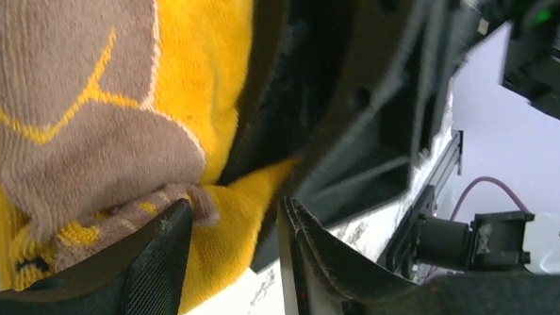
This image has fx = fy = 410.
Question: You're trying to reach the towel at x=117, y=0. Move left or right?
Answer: Left

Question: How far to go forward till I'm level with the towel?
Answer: Around 3.7 cm

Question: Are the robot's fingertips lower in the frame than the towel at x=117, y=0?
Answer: Yes

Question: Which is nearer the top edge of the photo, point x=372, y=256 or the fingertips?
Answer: The fingertips

